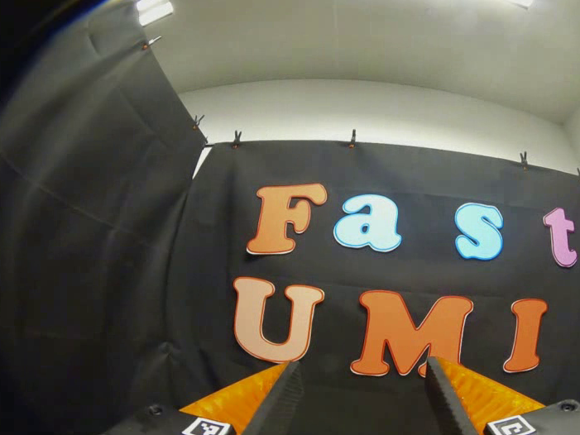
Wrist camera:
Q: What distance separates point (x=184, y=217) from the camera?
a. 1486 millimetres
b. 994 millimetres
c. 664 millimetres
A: b
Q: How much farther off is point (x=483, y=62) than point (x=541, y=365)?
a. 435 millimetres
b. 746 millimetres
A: b
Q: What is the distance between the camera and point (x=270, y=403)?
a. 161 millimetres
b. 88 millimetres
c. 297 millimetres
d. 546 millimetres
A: b
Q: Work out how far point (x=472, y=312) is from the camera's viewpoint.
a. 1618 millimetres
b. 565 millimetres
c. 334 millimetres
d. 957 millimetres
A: b
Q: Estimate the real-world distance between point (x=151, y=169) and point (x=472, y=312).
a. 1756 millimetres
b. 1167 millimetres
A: b
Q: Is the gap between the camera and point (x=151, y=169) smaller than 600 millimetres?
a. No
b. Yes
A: a
